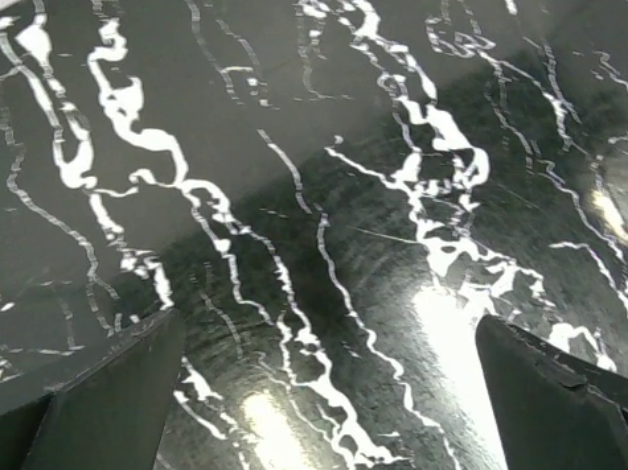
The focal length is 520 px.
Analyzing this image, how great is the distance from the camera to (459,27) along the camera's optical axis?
0.294m

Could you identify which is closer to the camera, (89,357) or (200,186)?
(89,357)

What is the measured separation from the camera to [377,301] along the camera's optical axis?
287 mm

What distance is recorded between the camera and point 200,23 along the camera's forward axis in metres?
0.297

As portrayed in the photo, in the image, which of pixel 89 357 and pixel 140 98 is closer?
pixel 89 357

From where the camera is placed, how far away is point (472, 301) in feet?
0.937

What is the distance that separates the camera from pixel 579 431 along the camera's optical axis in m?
0.087

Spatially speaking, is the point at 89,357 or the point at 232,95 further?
the point at 232,95

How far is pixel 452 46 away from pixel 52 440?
11.05 inches

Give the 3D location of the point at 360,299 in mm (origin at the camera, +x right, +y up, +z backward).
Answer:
(26, -36, -287)

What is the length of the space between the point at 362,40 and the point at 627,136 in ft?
0.529

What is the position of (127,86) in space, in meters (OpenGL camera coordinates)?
(-0.104, 0.083, -0.295)

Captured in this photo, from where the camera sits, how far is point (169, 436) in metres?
0.285

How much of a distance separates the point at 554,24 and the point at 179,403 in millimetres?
303

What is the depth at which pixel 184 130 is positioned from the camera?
29.3 cm

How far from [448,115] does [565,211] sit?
0.086m

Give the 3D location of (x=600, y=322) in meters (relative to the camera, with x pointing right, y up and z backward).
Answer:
(0.164, -0.050, -0.284)

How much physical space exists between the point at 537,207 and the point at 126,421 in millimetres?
250

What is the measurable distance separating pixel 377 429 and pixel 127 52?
0.254 m

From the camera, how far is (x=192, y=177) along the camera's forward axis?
0.292 m

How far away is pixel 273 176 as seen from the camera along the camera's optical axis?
291 millimetres
